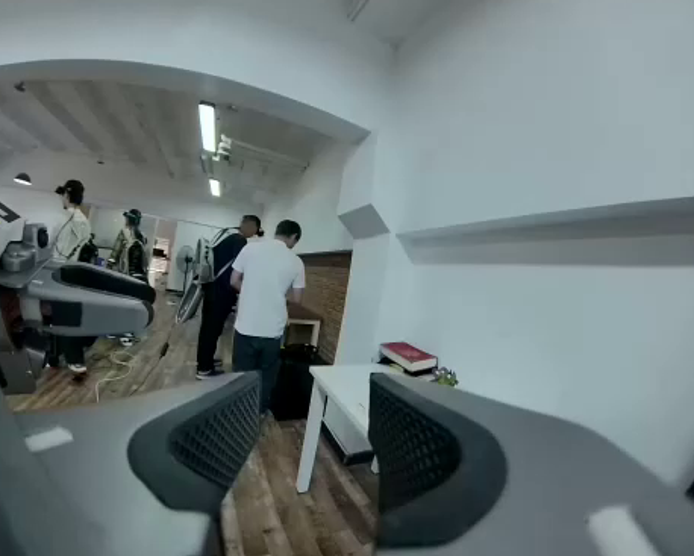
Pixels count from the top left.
Work out which of point [264, 165] and point [271, 314] is closer to the camera.

point [271, 314]

Work out which of point [288, 87] and point [150, 168] is closer to the camera.

point [288, 87]

Work out which of point [221, 114] and point [350, 108] is closer to the camera.

point [350, 108]

From the viewpoint of this shot, is point [259, 167] under 7.4 metres away?

yes

Say how far point [259, 167] is from point [271, 314]. In meters, please.

3.4 metres

